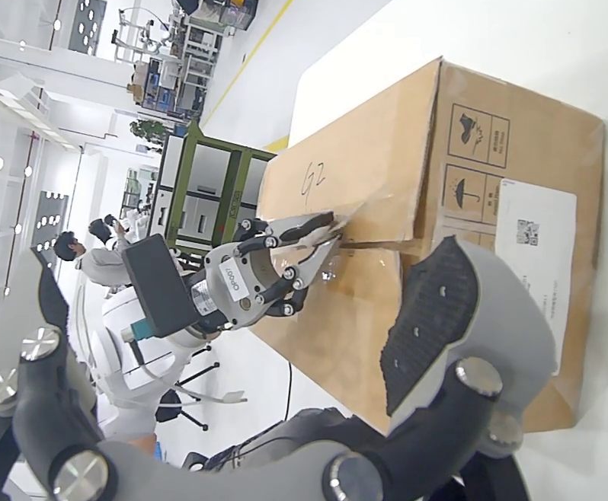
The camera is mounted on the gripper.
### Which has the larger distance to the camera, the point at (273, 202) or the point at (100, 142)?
point at (100, 142)

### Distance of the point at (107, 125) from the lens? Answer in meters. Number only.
5.71

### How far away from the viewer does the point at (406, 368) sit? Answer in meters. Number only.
0.09

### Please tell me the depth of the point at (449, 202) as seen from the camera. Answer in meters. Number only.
0.25

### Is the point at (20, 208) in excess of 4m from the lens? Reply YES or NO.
YES.

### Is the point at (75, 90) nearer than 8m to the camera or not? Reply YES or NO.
YES.

